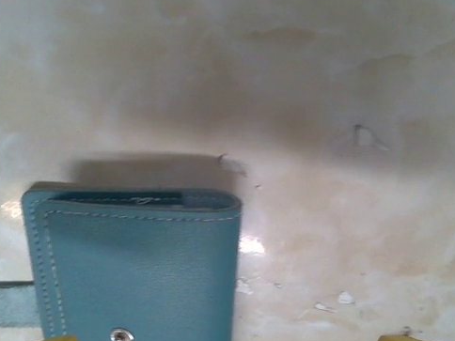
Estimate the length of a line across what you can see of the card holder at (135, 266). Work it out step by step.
Actual size ~ 7.2 cm
Edges: (39, 310), (232, 310)
Size in pixels = 232 - 39 = 193 px
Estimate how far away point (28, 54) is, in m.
0.117
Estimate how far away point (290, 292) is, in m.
0.163
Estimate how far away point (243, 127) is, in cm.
13.2
